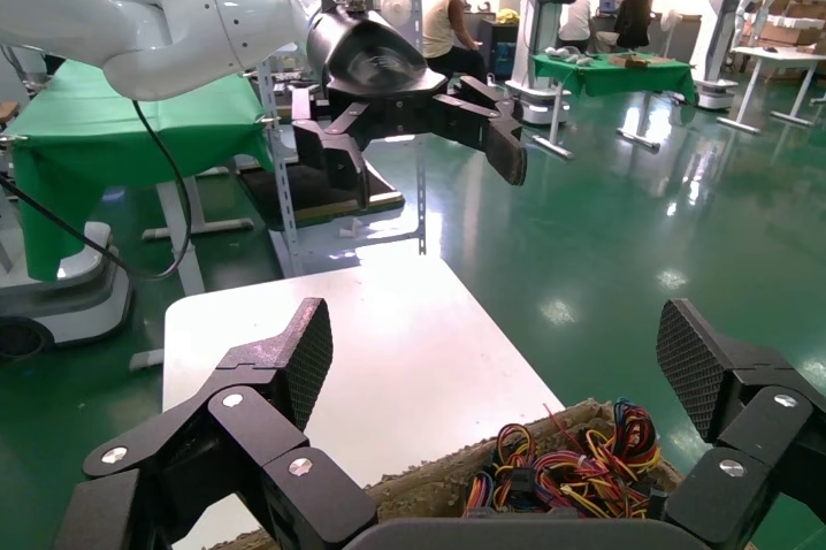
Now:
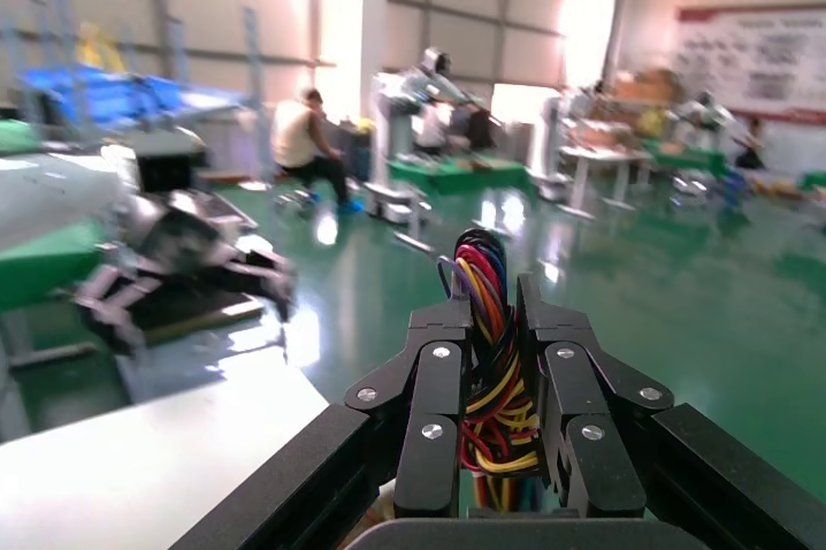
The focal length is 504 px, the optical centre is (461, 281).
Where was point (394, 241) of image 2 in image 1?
[530, 144]
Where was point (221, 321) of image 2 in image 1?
[365, 209]
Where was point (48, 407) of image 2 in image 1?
[216, 273]
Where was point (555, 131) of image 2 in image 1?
[724, 25]
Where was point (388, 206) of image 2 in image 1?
[527, 106]
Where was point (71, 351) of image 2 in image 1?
[234, 224]
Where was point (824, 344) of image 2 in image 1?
out of view
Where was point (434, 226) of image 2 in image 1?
[571, 131]
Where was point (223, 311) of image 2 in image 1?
[368, 198]
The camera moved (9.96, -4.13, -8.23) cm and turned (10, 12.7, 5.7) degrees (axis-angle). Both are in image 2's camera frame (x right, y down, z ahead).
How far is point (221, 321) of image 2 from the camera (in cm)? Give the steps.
In image 1: (365, 209)
Lens distortion: small
Corrected for the turn = (365, 209) rotated by (-10, -12.7, -5.7) degrees = (240, 312)
Parallax in x = 240 − 221 = 19 px
Pixels from centre = 240 − 461 = -221 px
Depth = (focal length × move right − pixels from centre × move ahead) ÷ parallax = (504 × 9.96 − (-221) × (-8.23)) ÷ 19 = (5019.84 − 1818.83) ÷ 19 = 3201.01 ÷ 19 = 168.5 cm
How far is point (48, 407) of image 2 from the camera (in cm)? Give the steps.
In image 1: (216, 273)
Lens distortion: small
Corrected for the turn = (216, 273) rotated by (-10, -12.7, -5.7) degrees = (57, 403)
Parallax in x = 57 − 48 = 9 px, too small to triangulate
Depth ≈ 177.1 cm
